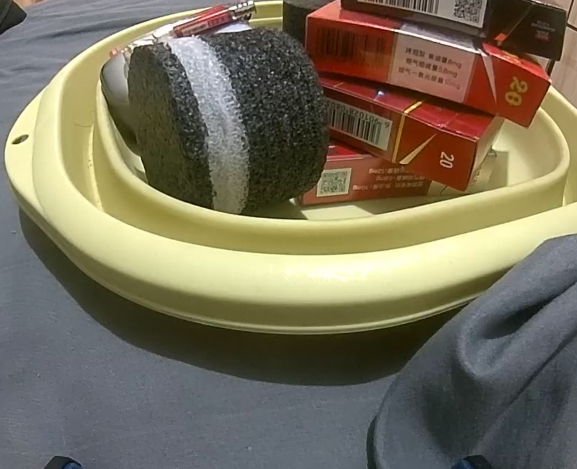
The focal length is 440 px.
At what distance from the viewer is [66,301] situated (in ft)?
0.515

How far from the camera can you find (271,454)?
11.9cm

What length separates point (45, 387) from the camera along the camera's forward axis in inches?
5.10

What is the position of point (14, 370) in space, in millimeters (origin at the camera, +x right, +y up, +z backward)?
(-100, -45, -133)

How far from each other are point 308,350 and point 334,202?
0.075 metres

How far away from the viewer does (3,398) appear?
12.5 centimetres

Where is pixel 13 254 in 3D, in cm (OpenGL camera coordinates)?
(-12.6, -0.3, -17.6)

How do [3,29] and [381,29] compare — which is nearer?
[381,29]

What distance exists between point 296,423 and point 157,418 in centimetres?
4.4

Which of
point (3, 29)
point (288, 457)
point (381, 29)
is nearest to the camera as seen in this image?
point (288, 457)

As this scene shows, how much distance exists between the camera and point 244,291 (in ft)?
0.380

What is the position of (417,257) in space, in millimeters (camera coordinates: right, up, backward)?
(36, -5, -121)

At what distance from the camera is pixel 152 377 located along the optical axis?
135 mm

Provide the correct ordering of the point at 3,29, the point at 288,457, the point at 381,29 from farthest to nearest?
1. the point at 3,29
2. the point at 381,29
3. the point at 288,457

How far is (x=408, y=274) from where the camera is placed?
0.118 m

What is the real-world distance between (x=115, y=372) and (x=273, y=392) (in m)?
0.054

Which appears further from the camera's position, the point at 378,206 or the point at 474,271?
the point at 378,206

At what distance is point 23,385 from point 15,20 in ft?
2.057

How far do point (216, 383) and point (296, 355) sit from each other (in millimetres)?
29

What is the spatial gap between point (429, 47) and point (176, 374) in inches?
6.35

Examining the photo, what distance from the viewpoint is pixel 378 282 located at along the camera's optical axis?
0.384 ft

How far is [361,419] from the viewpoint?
13.1 cm

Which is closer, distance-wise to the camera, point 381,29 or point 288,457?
point 288,457
